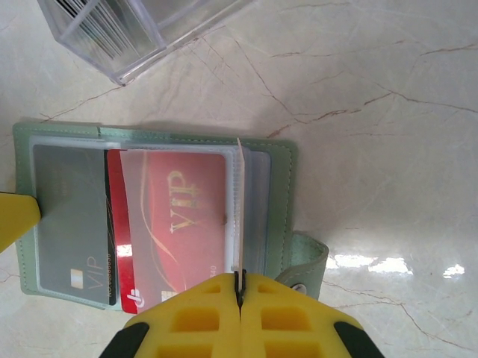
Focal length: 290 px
Relative to the gripper, is the red VIP card at x=175, y=189 on the left? Answer in JSON.
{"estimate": true}
How far does the hand need to go straight ahead to be even with the red VIP card at x=175, y=189 in millimeters? Answer in JSON.
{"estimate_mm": 45}
Along the gripper's own up/down axis, how far is the red VIP card at x=175, y=189 from the gripper's pointing line in millimeters? Answer in JSON. Use signs: + is down.
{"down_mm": -12}
